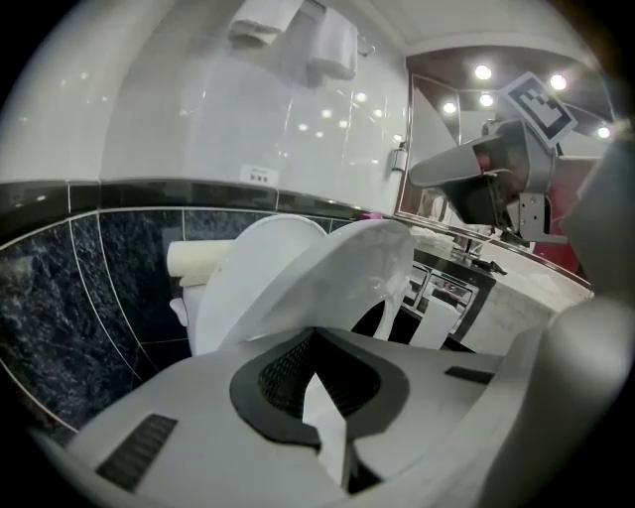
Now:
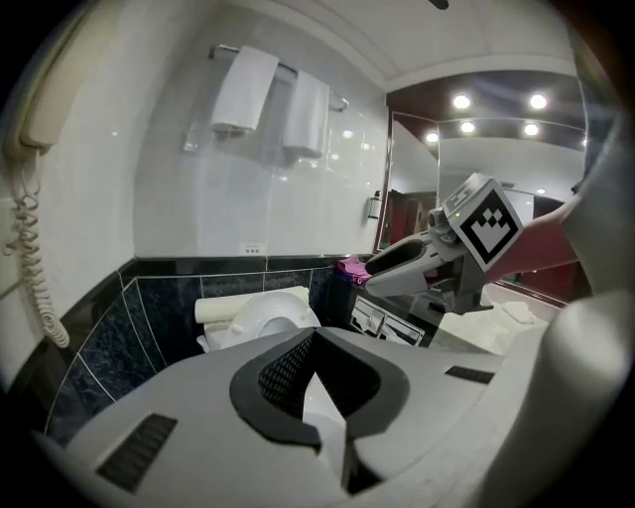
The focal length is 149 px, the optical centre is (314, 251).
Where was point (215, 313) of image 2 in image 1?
[197, 262]
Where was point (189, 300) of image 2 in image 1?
[163, 244]
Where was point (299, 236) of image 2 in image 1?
[319, 172]
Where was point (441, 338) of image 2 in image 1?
[496, 297]
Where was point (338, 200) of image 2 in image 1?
[363, 142]
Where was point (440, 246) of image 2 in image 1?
moved
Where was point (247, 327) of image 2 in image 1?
[249, 273]
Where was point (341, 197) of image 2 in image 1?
[366, 140]
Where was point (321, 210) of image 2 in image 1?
[346, 148]
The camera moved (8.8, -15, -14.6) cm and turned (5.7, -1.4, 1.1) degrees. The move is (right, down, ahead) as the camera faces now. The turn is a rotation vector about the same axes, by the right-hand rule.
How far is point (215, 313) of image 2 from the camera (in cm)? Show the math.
Match in image 1: (197, 262)
Lens distortion: too large to triangulate
Depth: about 41.0 cm
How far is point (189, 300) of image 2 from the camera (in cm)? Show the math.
Match in image 1: (163, 244)
Lens distortion: too large to triangulate
Depth: about 42.6 cm
